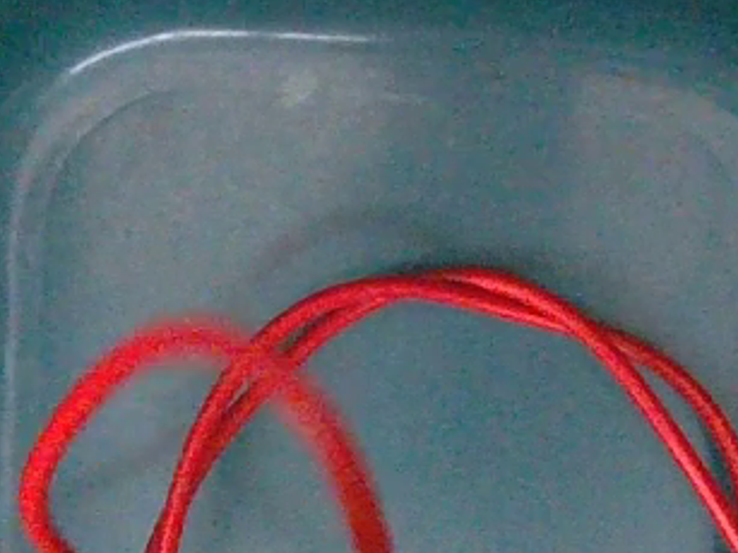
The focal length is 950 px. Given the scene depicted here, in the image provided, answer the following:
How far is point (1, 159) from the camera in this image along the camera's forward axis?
0.15 m

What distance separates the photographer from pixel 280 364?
0.484ft

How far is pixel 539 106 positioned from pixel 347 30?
0.099ft

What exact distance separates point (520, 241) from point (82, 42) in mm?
71

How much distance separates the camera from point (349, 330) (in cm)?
14.7

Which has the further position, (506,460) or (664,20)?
(506,460)

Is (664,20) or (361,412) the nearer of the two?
(664,20)

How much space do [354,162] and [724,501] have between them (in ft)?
0.25

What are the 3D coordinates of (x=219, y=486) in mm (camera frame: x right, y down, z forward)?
(-24, 34, 153)

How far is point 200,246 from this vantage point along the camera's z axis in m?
0.15

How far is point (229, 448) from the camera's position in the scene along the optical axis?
15.2 cm

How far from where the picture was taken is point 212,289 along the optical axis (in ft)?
0.49

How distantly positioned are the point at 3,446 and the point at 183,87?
0.214 feet

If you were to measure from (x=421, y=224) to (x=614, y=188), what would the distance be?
2.9cm

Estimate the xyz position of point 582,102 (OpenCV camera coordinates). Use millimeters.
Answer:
(31, -25, 138)

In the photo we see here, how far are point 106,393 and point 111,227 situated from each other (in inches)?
1.05

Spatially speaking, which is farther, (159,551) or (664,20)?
(159,551)

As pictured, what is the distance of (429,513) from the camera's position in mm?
150

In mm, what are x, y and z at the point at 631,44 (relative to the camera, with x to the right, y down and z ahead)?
(37, -33, 133)

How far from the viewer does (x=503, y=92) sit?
13.9 cm

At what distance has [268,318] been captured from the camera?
0.15 meters
